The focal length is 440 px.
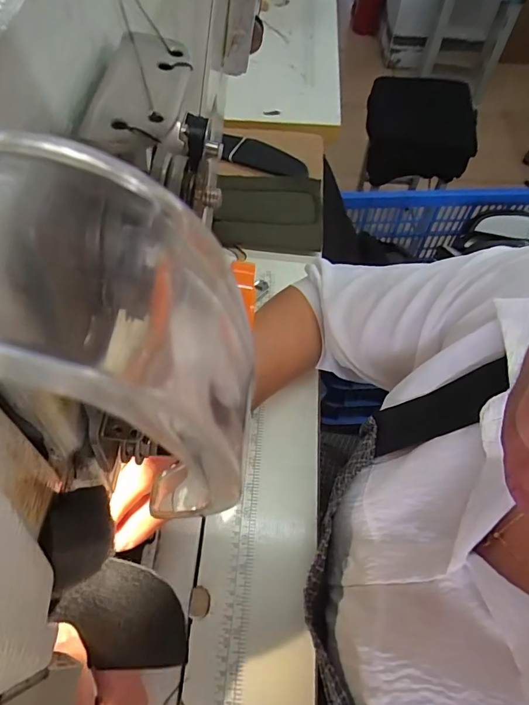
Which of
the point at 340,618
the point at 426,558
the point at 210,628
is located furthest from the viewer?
the point at 210,628

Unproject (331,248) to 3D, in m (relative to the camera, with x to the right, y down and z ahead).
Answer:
(0.129, -0.201, 0.847)

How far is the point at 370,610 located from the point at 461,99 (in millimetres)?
1445

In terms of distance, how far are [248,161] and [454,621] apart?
0.625m

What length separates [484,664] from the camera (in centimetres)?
21.6

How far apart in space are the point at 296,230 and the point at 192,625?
0.479 meters

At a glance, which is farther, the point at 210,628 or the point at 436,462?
the point at 210,628

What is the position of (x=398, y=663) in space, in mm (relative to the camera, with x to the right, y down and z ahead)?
(77, 178, 252)

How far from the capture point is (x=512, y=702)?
19.7cm

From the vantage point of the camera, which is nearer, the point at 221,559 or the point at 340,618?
the point at 340,618

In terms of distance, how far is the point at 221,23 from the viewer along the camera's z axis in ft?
0.833

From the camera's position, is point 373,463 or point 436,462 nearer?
point 436,462

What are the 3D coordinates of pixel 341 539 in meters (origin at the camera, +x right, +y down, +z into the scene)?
(0.059, 0.143, 0.335)

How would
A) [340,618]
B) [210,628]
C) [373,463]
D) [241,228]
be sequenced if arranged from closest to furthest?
1. [340,618]
2. [373,463]
3. [210,628]
4. [241,228]

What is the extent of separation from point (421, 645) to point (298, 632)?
0.168 meters

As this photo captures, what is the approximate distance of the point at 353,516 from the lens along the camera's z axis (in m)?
0.330

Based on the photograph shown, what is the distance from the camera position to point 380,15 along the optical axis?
2.215m

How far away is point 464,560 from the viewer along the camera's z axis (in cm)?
24.4

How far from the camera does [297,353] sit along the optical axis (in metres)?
0.432

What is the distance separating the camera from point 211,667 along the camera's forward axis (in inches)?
14.59

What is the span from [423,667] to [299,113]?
0.834 metres

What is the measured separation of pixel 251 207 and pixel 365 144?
1.350 metres

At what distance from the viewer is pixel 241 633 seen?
38.4 cm
